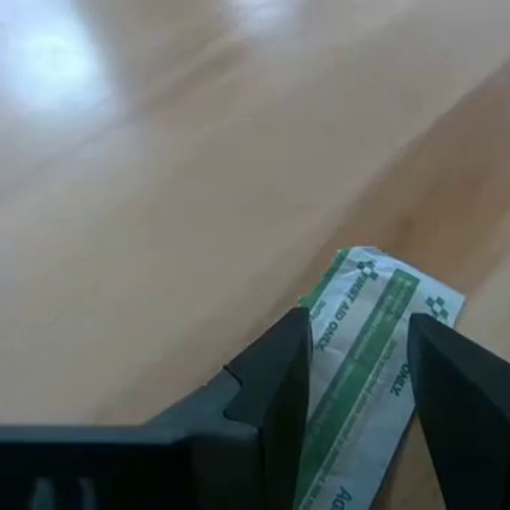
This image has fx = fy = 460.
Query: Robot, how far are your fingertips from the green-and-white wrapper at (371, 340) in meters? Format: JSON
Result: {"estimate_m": 0.003}
